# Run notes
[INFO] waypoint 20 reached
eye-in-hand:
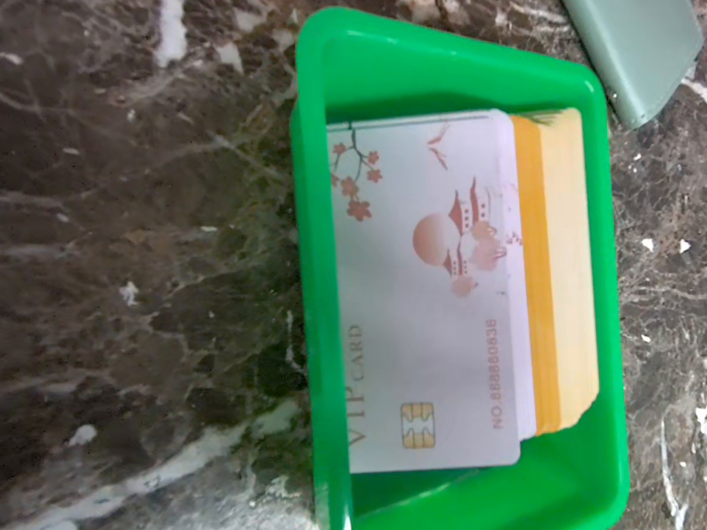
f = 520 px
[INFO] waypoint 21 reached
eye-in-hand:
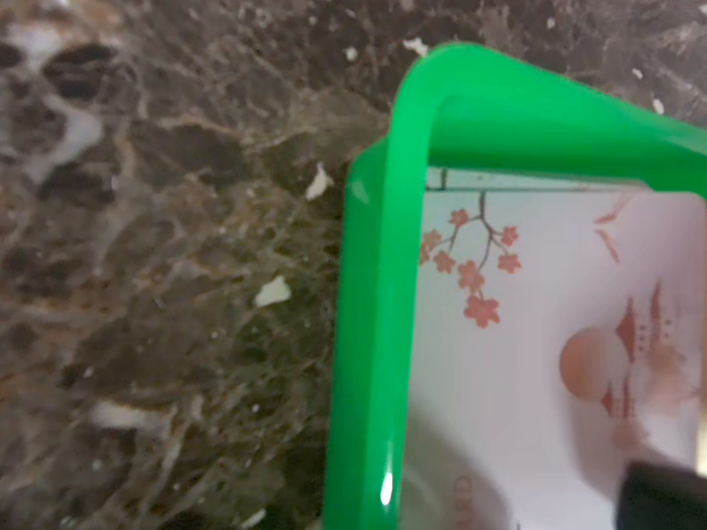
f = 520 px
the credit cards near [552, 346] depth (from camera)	8.7 cm.
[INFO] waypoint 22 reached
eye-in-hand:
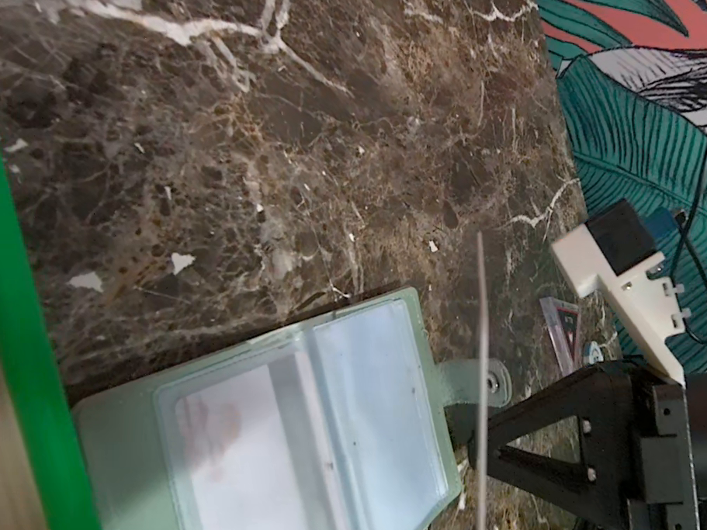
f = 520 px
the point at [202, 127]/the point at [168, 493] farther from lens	The point at [202, 127].
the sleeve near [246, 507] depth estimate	18.1 cm.
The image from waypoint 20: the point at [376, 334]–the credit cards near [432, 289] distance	1.9 cm.
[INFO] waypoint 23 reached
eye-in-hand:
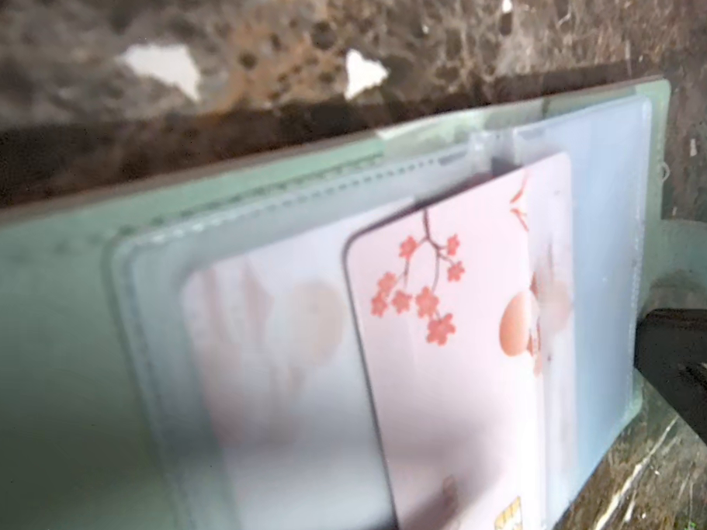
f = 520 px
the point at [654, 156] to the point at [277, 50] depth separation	6.3 cm.
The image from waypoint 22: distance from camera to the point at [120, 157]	18.5 cm.
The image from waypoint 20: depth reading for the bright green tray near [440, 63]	13.3 cm.
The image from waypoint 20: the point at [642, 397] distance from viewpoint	20.9 cm.
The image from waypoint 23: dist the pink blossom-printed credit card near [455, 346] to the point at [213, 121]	5.2 cm.
